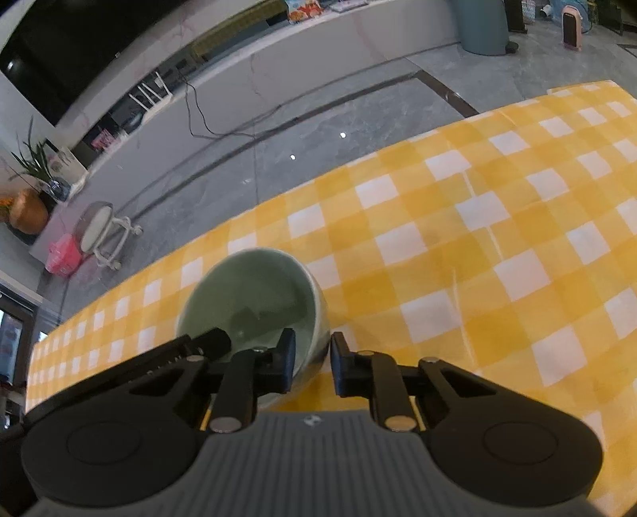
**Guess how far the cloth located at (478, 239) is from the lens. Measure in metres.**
0.176 meters.

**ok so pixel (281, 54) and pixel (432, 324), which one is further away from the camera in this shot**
That's pixel (281, 54).

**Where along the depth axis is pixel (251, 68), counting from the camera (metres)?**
It's 1.052 meters away.

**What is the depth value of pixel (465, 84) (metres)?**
0.841 meters from the camera.

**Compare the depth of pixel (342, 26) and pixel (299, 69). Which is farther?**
Pixel (299, 69).

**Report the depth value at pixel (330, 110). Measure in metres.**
1.050 meters.

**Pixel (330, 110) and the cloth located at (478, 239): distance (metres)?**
roughly 1.057 meters

